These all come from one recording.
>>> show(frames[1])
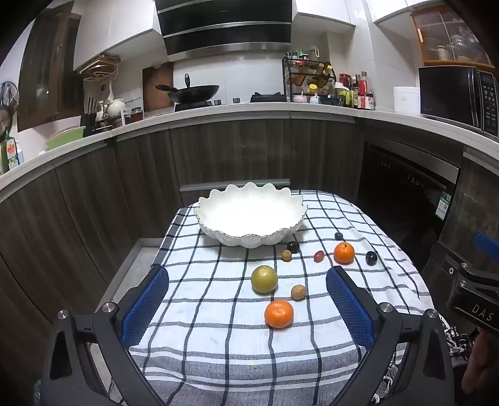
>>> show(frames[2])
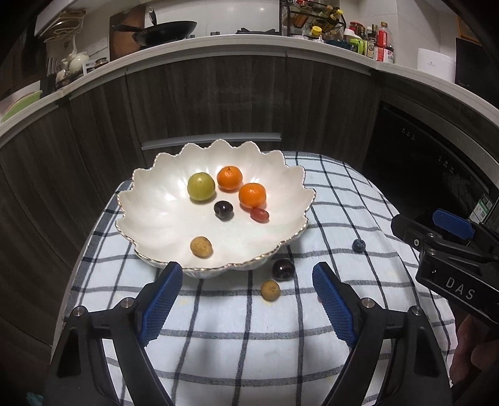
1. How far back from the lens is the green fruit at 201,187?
30.2 centimetres
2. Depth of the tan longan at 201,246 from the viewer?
23.2 centimetres
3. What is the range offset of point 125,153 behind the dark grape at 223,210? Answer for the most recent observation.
42.4 centimetres
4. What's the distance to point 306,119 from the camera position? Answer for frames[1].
81.5 centimetres
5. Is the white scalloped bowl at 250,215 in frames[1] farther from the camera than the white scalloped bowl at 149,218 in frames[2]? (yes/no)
Yes
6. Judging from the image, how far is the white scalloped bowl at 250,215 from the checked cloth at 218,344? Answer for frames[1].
37.3 centimetres
